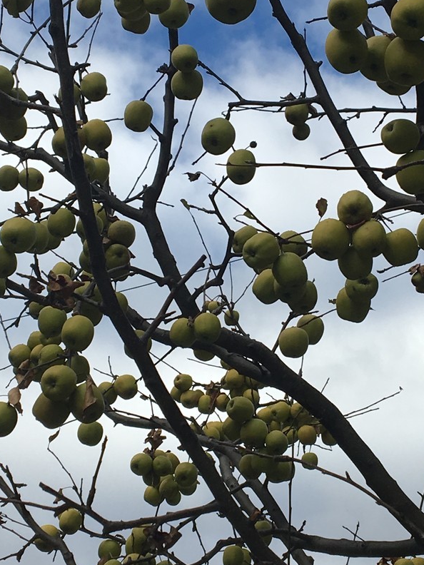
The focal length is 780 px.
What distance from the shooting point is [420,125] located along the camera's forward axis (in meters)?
2.90

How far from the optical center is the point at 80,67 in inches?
112

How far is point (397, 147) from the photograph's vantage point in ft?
8.65

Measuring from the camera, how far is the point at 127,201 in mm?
4440

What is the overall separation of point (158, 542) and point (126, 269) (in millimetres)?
1373

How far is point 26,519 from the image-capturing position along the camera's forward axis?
3.82 meters

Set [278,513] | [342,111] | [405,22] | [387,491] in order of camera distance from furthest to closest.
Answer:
1. [278,513]
2. [387,491]
3. [342,111]
4. [405,22]

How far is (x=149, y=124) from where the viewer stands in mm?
4175

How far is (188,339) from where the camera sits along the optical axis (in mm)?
3804

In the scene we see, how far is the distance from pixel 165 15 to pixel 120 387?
1.97m

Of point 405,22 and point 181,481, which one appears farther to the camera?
point 181,481

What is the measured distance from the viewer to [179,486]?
451cm

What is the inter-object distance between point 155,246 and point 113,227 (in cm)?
51

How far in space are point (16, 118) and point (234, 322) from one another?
171cm

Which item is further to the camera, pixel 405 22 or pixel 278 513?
pixel 278 513

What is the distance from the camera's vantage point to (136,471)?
4714mm

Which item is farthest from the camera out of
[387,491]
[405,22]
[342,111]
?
[387,491]

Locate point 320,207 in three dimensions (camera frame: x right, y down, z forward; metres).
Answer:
(0.41, -0.29, 2.95)

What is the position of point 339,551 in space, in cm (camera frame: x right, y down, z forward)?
(63, 132, 386)

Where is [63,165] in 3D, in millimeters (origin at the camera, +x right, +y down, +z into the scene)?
(-778, -615, 4092)

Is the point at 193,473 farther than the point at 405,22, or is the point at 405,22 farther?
the point at 193,473

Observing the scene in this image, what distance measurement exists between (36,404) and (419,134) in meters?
1.80

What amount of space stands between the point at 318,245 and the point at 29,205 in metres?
1.51
